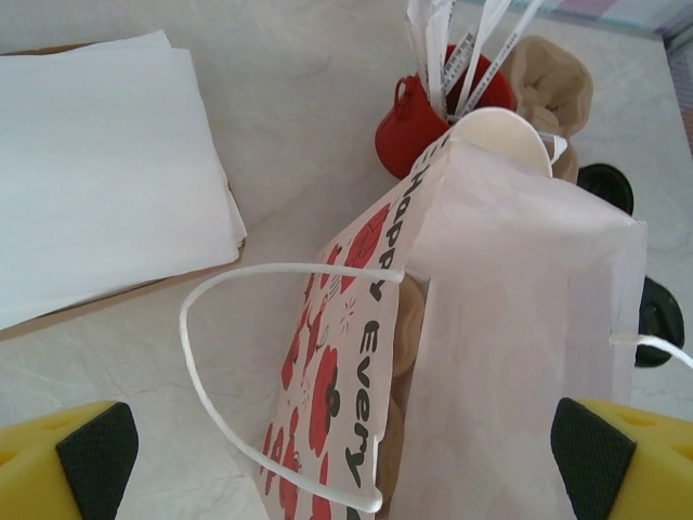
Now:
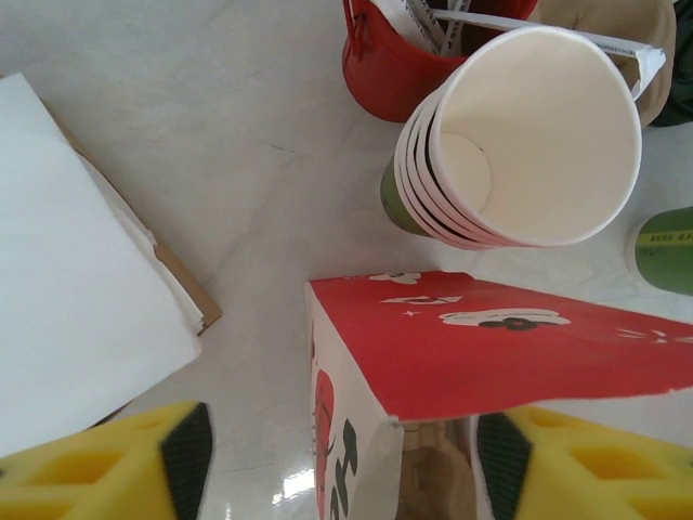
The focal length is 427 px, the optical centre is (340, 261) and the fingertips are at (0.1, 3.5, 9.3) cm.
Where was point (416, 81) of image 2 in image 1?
[428, 141]
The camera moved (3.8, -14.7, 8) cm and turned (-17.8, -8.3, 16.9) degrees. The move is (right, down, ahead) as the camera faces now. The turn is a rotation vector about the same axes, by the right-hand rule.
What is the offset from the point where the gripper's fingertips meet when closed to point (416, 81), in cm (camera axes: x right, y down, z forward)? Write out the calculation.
In image 1: (428, 141)
Lens distortion: small
Without the rotation = (428, 141) rotated by (17.8, 8.3, -16.9) degrees = (445, -65)
Shift in y = -65 − 81 = -146 px
Pixels from centre = -65 − 261 = -326 px
Depth = (focal length × move down − pixels from centre × move ahead) / shift = (427 × (-14.7) − (-326) × 8) / (-146) = (-6276.9 − (-2608)) / (-146) = -3668.9 / (-146) = 25.1 cm
Right of the camera = (x − centre x) × depth / focal length = (416 − 340) × 25.1 / 427 = 4.5 cm
Down from the camera = (y − centre y) × depth / focal length = (81 − 261) × 25.1 / 427 = -10.6 cm
Offset = (right, down, depth) − fingertips = (4.5, -10.6, 25.1) − (0.1, 3.5, 9.3) = (4.4, -14.1, 15.8) cm
Between the fingers? no
